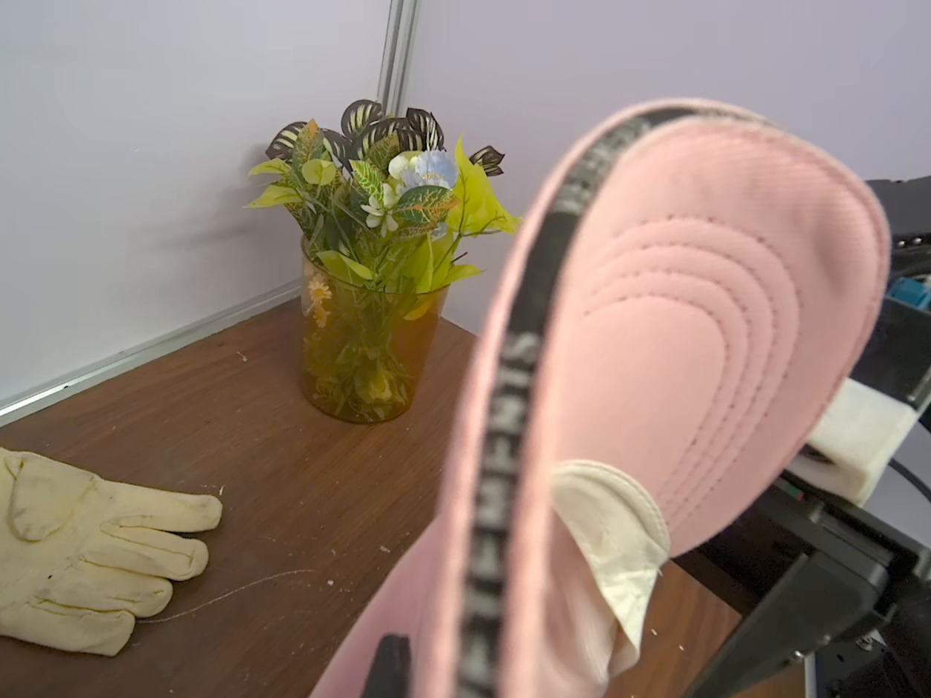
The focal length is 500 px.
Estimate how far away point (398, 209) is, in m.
0.436
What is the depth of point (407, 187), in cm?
43.4
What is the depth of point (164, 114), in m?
0.482
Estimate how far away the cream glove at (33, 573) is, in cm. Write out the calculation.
Physical size ~ 13.3 cm
Edge pixels: (18, 638), (60, 463)
Size in the image = sqrt((60 - 18)**2 + (638 - 463)**2) = 180 px
Depth = focal length * physical size / size in the image = 500 * 13.3 / 180 = 36.9 cm
